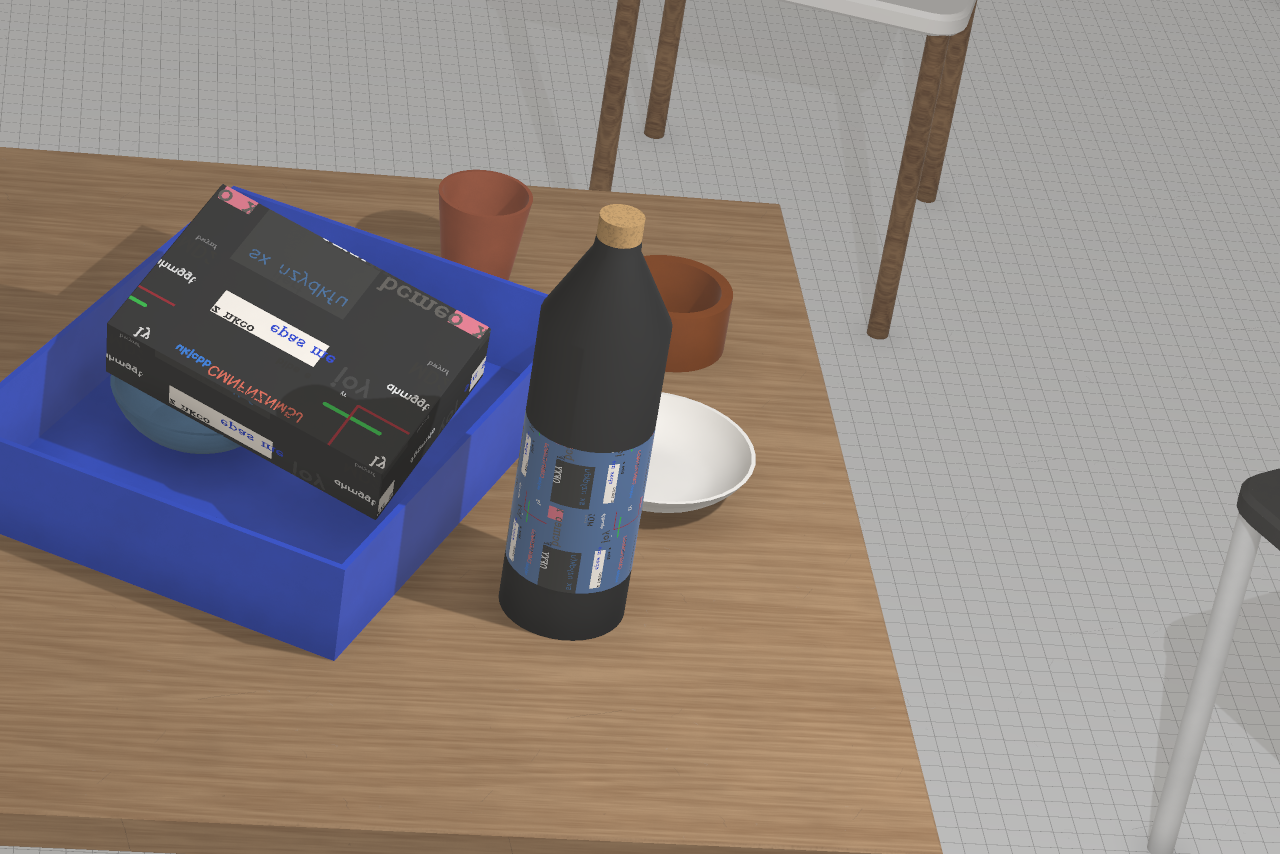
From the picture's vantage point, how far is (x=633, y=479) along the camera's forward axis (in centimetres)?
251.3

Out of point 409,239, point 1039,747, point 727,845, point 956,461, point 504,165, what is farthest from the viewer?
point 504,165

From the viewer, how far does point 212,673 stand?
2.483 meters

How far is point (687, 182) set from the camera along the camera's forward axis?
16.494ft

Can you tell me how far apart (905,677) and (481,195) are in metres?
1.365

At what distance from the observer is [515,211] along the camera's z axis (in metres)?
2.932

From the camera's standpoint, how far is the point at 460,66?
205.26 inches

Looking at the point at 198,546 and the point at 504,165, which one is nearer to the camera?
the point at 198,546

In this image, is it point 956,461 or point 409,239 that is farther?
point 956,461

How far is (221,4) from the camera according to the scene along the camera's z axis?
17.287 ft

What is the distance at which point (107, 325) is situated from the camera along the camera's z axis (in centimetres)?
261.7

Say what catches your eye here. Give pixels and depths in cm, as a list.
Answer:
- box (297, 350): 262.4 cm
- bottle (587, 439): 247.9 cm

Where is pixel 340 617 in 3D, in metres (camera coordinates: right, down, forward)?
(-0.199, 0.126, 2.495)

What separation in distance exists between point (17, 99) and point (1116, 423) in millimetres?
1505

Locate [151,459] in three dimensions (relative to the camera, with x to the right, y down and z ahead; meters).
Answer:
(-0.347, 0.023, 2.675)

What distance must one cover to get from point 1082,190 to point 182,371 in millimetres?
2730

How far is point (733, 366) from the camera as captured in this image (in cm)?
289.6

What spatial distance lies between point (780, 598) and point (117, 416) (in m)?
0.498
